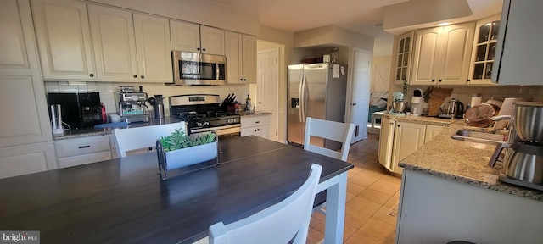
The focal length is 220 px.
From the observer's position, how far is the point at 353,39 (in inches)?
169

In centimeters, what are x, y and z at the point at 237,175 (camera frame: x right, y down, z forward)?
(-16, 26, 108)

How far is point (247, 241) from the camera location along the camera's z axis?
0.48 m

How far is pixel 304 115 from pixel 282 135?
26.8 inches

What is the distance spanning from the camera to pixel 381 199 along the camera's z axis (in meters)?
2.47

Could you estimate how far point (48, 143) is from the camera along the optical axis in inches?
77.2

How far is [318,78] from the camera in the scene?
4016 millimetres

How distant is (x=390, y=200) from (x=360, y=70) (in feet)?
9.43

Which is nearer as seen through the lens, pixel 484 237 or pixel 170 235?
pixel 170 235

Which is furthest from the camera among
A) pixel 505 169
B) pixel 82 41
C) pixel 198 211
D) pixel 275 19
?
pixel 275 19

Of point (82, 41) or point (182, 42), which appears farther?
point (182, 42)

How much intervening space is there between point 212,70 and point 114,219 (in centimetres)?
263

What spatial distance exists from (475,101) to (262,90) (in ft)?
11.3

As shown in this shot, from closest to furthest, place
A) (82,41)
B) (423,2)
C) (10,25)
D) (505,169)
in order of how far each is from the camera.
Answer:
(505,169)
(10,25)
(82,41)
(423,2)

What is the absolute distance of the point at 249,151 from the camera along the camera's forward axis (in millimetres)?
1472

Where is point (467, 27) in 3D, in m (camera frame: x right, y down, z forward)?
(2.27, -1.10, 2.60)

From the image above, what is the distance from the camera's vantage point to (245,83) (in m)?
3.56

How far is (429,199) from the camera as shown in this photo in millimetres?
1193

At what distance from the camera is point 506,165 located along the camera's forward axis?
1.02m

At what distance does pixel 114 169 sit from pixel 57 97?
5.85ft

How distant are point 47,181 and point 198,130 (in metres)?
1.78

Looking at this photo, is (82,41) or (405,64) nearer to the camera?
(82,41)

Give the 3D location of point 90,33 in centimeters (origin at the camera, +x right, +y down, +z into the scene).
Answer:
(-179, -88, 221)
